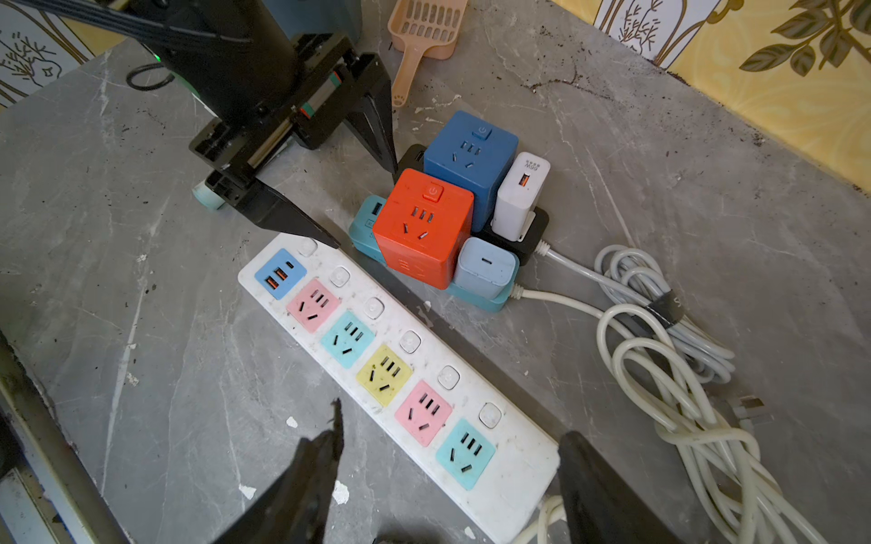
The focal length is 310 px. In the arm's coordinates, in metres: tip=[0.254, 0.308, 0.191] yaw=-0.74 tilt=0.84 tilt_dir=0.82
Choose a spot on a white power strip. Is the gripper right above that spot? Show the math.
White power strip: pixel (488, 456)
Where the gripper would land: (441, 421)
Offset right in the image ≈ 0.036 m
Offset up in the image ≈ -0.021 m
Image right, in the arm's axes = (cos(yaw), sin(yaw)) = (cos(-0.74), sin(-0.74)) = (0.738, -0.674)
Image up, in the arm's axes = (-sin(yaw), cos(yaw)) = (0.674, 0.738)
Move = offset right × image right + offset up × image up = 0.036 × (0.738, -0.674) + (-0.021) × (0.674, 0.738) = (0.012, -0.040) m
Goal = tip + move = (0.254, 0.308) + (0.012, -0.040) = (0.266, 0.268) m
Distance to move = √(0.012² + (-0.040)²) = 0.042 m
Lined up (within 0.02 m)? 0.042 ≥ 0.02, so no
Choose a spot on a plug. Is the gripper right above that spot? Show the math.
Plug: pixel (518, 193)
Where the gripper would land: (441, 421)
Offset right in the image ≈ 0.059 m
Offset up in the image ≈ 0.156 m
Image right, in the arm's axes = (cos(yaw), sin(yaw)) = (cos(-0.74), sin(-0.74)) = (0.738, -0.674)
Image up, in the arm's axes = (-sin(yaw), cos(yaw)) = (0.674, 0.738)
Move = offset right × image right + offset up × image up = 0.059 × (0.738, -0.674) + 0.156 × (0.674, 0.738) = (0.149, 0.075) m
Goal = tip + move = (0.254, 0.308) + (0.149, 0.075) = (0.403, 0.383) m
Distance to move = √(0.149² + 0.075²) = 0.167 m
Lined up (within 0.02 m)? 0.167 ≥ 0.02, so no
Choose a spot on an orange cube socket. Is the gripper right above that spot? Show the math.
Orange cube socket: pixel (422, 229)
Where the gripper would land: (441, 421)
Offset right in the image ≈ -0.014 m
Offset up in the image ≈ 0.120 m
Image right, in the arm's axes = (cos(yaw), sin(yaw)) = (cos(-0.74), sin(-0.74)) = (0.738, -0.674)
Image up, in the arm's axes = (-sin(yaw), cos(yaw)) = (0.674, 0.738)
Move = offset right × image right + offset up × image up = -0.014 × (0.738, -0.674) + 0.120 × (0.674, 0.738) = (0.071, 0.098) m
Goal = tip + move = (0.254, 0.308) + (0.071, 0.098) = (0.325, 0.406) m
Distance to move = √(0.071² + 0.098²) = 0.121 m
Lined up (within 0.02 m)? 0.121 ≥ 0.02, so no
